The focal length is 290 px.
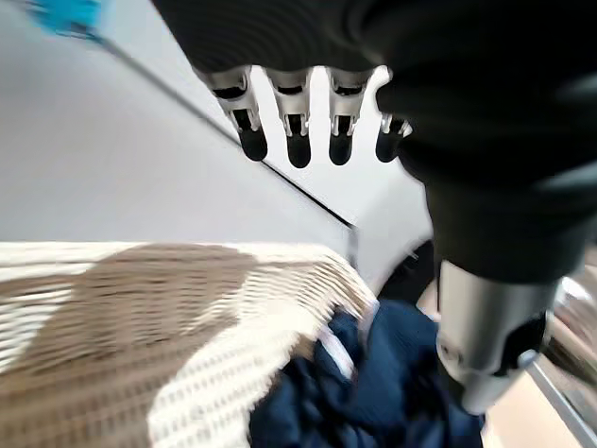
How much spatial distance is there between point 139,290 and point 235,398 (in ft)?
0.386

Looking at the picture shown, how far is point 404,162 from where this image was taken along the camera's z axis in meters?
0.068

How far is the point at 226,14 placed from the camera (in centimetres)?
6.9

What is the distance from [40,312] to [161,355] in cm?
9.2

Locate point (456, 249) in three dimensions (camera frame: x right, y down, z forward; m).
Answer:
(0.037, 0.006, 0.069)

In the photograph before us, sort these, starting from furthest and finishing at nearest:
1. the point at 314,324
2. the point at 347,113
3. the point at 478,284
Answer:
1. the point at 314,324
2. the point at 347,113
3. the point at 478,284

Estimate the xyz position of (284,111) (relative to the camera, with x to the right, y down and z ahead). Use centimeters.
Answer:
(-0.7, -5.7, 15.5)

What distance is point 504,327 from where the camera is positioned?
0.074 meters

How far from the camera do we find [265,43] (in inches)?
2.91

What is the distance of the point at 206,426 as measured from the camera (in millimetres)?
206

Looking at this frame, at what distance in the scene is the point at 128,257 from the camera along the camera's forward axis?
0.572ft

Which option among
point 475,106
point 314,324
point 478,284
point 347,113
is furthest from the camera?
point 314,324

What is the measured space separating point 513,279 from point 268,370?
243mm

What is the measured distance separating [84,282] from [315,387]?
163mm

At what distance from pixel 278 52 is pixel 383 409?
0.716ft

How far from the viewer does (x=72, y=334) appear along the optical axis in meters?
0.173

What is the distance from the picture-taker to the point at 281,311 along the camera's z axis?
308mm

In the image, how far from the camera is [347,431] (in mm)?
190

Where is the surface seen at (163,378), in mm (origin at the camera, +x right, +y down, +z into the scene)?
(-98, 113, 211)

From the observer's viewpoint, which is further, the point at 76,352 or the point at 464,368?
the point at 76,352

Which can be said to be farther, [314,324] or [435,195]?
[314,324]

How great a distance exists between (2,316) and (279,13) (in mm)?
179

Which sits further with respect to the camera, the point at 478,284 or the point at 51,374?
the point at 51,374
